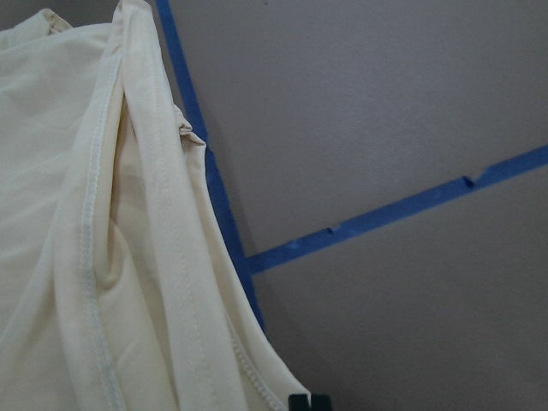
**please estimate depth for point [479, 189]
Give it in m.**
0.202 metres.

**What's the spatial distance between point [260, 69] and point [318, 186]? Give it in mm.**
98 millimetres.

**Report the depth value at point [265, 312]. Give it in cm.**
20.0 centimetres.

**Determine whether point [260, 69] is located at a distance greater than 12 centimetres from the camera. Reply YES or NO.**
YES.

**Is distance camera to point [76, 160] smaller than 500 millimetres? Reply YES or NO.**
YES.

